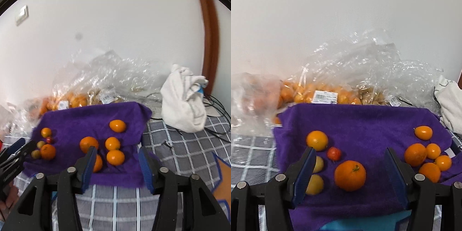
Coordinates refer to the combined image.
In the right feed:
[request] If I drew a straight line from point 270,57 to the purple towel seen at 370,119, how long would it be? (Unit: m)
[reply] 0.327 metres
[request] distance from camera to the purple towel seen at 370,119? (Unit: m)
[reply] 0.305 metres
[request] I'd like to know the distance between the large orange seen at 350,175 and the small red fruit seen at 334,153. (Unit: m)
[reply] 0.051 metres
